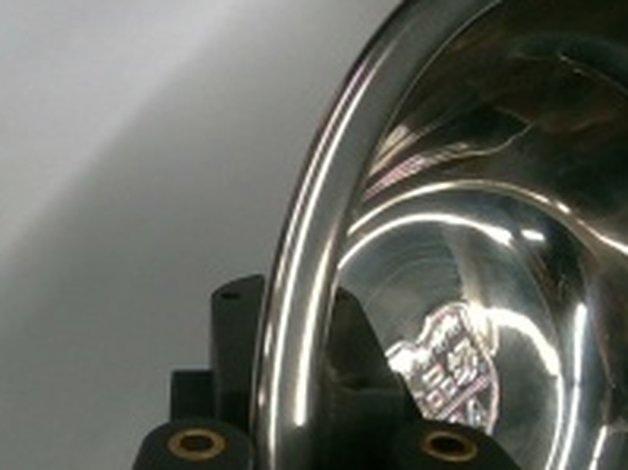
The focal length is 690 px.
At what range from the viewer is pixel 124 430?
5.58 inches

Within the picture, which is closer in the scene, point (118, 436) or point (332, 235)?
point (332, 235)

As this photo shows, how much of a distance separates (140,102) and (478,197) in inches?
3.15

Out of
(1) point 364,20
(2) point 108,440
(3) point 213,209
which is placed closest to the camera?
(2) point 108,440

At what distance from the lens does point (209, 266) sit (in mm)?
158

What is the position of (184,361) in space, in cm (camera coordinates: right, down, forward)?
(-2.9, 2.9, 15.1)

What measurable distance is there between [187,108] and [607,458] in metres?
0.128

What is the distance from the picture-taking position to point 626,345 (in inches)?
6.66

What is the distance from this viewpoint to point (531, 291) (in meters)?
0.166

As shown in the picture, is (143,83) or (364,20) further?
(364,20)

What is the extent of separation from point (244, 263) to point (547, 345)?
7.3 centimetres

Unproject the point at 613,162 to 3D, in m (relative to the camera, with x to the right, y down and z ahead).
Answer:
(0.062, -0.015, 0.157)

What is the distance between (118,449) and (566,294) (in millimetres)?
108

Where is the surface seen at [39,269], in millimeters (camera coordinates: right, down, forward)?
(-60, 7, 142)

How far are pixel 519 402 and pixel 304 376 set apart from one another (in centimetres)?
10.2

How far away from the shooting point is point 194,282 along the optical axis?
6.15 inches

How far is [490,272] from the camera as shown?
0.531ft

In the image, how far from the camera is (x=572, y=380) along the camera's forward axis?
0.551ft

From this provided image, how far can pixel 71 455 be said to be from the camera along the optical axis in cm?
13.6

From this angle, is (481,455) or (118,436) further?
(118,436)

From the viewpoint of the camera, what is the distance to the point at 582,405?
0.551 ft

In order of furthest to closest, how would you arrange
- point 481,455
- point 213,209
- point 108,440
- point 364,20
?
point 364,20 > point 213,209 > point 108,440 > point 481,455

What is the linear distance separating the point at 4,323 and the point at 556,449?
12.8cm
